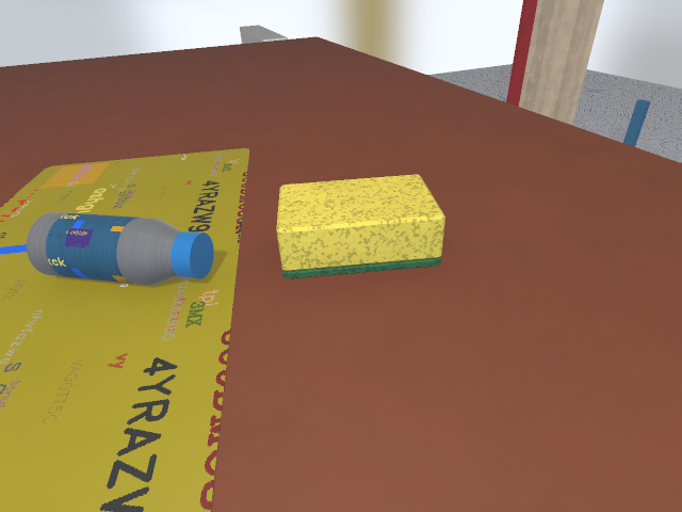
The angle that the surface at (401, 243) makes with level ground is 90°.
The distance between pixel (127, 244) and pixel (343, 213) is 14 cm.
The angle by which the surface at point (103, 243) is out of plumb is 43°.
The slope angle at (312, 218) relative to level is 0°.
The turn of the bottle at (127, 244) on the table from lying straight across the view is 12°.
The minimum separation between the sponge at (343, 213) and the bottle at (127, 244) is 5 cm.
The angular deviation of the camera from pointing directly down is 56°.
